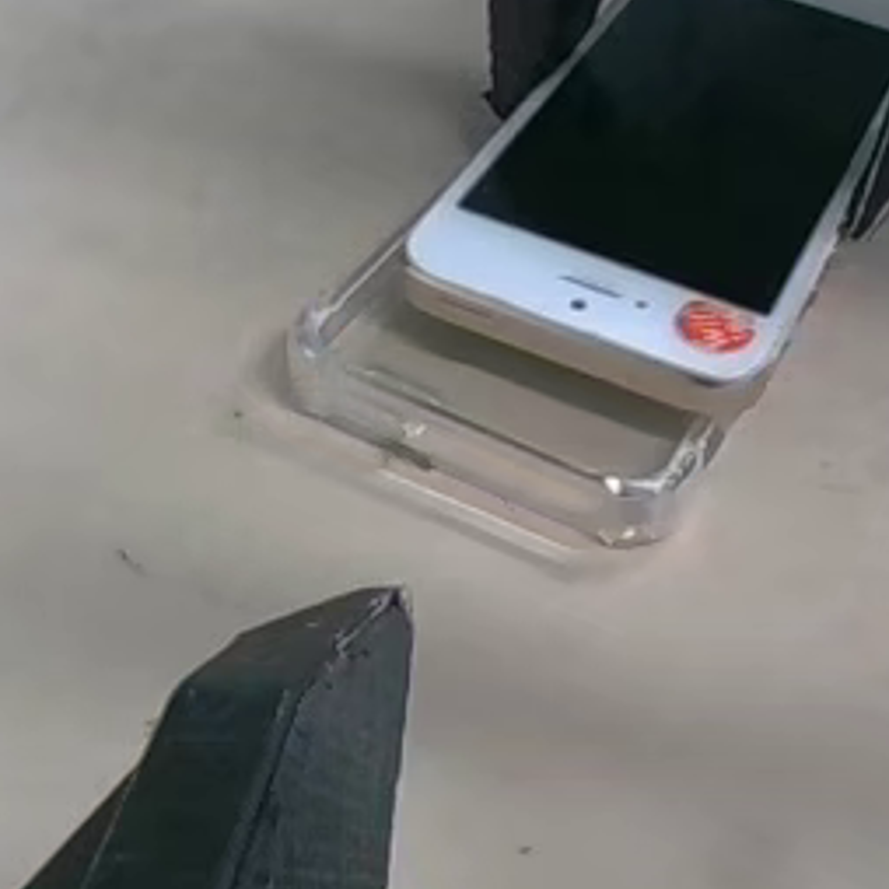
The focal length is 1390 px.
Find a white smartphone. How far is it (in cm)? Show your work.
Pixel: (638, 232)
Edge pixels: (531, 102), (842, 219)
Size in the image = sqrt((842 - 531)^2 + (219 - 102)^2) = 332 px
Real size ≈ 5.3 cm
Depth = focal length * real size / size in the image = 1390 * 5.3 / 332 = 22.2 cm
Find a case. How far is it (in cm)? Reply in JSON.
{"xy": [568, 460], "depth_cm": 18.8}
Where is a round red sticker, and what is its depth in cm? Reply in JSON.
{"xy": [708, 323], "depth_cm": 19.1}
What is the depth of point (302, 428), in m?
0.185
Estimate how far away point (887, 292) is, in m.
0.222
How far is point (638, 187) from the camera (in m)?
0.209
